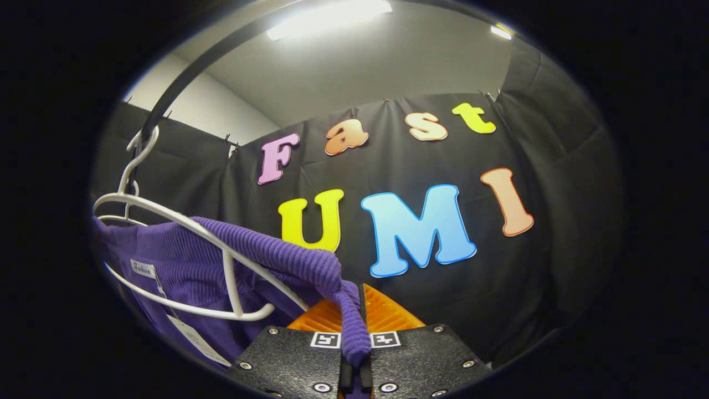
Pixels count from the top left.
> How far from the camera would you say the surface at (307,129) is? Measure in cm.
Roughly 96.8cm from the viewpoint.
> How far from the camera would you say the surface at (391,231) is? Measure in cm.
Roughly 54.6cm from the viewpoint.
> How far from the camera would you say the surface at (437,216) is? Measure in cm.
Roughly 52.3cm from the viewpoint.
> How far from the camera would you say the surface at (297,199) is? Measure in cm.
Roughly 75.6cm from the viewpoint.
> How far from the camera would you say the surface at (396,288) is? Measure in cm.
Roughly 45.6cm from the viewpoint.
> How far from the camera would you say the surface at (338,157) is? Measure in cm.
Roughly 80.4cm from the viewpoint.
